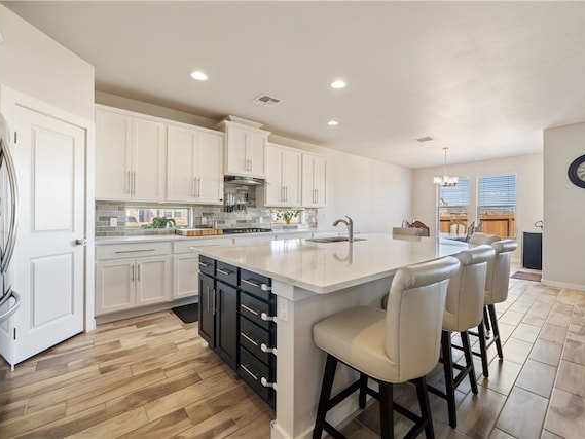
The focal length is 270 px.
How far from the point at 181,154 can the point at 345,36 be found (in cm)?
240

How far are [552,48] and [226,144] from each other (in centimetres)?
359

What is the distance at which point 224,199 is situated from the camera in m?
4.23

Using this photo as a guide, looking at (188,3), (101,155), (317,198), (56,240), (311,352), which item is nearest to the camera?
(311,352)

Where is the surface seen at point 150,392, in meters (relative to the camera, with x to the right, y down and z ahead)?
(-0.93, 1.14, 1.80)

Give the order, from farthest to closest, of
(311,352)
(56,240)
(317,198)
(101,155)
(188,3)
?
1. (317,198)
2. (101,155)
3. (56,240)
4. (188,3)
5. (311,352)

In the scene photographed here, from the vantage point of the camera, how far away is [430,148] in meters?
5.67

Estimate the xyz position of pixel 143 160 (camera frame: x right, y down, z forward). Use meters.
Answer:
(-1.75, -0.69, 3.23)

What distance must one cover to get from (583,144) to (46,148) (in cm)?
679

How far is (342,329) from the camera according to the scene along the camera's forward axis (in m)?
1.29

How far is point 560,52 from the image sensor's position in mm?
2245

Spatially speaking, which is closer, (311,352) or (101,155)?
(311,352)

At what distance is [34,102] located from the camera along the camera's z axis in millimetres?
2191

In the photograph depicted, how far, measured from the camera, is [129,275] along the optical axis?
2.97 meters

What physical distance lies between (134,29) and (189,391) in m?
2.73

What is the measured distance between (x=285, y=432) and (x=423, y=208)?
318 inches

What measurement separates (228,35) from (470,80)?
2486mm

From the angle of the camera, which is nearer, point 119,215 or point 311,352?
point 311,352

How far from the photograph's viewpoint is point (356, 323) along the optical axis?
4.45 ft

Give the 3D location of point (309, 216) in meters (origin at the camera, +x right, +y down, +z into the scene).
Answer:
(0.38, -0.07, 5.61)

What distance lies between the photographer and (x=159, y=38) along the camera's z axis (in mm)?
2251

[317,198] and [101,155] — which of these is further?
[317,198]

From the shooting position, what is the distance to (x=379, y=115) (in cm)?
382
